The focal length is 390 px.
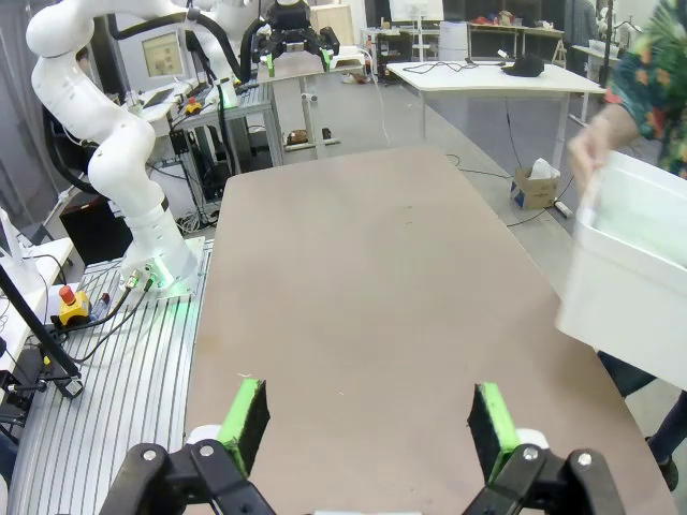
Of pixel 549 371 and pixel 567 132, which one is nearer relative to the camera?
pixel 549 371

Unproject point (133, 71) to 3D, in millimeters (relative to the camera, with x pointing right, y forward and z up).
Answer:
(-2220, 3267, 2109)

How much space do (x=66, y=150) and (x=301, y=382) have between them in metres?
2.733

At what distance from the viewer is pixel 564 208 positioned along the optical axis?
2.261 m

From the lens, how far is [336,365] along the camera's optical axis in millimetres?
539

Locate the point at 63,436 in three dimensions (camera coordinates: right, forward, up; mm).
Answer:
(-585, 602, -345)

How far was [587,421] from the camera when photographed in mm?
415

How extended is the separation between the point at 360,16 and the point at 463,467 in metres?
6.041

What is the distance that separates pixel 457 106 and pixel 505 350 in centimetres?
421.7

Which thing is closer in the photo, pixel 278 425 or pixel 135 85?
pixel 278 425

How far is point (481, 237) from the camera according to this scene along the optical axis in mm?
725

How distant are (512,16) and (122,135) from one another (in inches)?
253.75

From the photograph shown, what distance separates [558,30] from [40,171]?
7.605m

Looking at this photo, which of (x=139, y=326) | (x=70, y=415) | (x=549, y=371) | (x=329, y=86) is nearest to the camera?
(x=549, y=371)

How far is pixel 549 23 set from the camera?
4.812m

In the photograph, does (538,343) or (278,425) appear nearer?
(278,425)

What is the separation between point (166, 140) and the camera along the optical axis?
2.241 meters

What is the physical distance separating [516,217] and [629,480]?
2.211 metres

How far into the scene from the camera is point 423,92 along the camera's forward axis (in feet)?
5.234

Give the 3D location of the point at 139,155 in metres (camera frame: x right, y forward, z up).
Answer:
(-0.434, 0.713, 0.246)

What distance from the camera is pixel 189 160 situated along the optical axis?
224.8cm

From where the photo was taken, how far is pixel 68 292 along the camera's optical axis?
0.801 meters

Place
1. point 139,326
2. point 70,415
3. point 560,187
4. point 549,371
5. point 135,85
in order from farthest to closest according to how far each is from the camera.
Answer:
1. point 135,85
2. point 560,187
3. point 139,326
4. point 70,415
5. point 549,371
